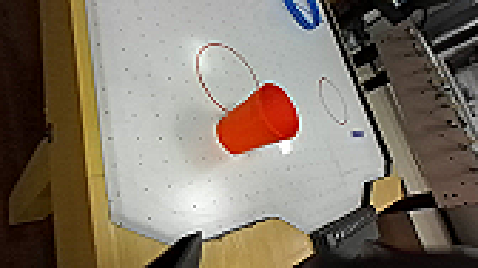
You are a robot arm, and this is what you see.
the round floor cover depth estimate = Round floor cover not found
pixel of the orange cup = <260, 124>
